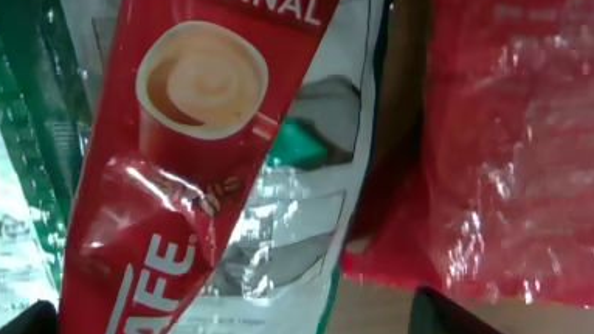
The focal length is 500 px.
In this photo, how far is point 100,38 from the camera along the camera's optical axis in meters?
0.084

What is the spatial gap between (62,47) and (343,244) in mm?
86

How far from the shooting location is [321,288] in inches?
6.00

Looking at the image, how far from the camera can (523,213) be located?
0.329 ft

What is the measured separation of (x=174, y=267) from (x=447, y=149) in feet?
0.174

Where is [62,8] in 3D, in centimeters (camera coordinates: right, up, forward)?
(-3.9, 2.7, 8.0)

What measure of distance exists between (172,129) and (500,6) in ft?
0.165

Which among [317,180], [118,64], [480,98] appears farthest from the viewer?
[317,180]

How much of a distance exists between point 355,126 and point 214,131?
0.046 metres

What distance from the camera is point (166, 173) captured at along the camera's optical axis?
0.228 ft

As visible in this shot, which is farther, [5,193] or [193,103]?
[5,193]

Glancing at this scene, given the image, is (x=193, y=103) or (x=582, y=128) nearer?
(x=193, y=103)

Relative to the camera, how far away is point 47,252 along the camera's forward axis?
0.120 meters

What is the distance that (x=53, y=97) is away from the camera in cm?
9.1

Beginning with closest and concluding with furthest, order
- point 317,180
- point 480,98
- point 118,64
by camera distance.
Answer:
point 118,64
point 480,98
point 317,180

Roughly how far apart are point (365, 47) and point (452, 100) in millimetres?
19

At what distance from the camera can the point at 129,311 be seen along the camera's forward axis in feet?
0.245

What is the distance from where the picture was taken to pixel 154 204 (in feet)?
0.231

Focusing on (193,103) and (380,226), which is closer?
(193,103)

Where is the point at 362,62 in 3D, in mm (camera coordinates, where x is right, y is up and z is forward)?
(12, 20, 99)

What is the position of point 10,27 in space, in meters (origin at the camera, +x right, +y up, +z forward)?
(-0.050, 0.024, 0.080)

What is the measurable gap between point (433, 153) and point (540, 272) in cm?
3.5

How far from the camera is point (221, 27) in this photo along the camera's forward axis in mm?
64
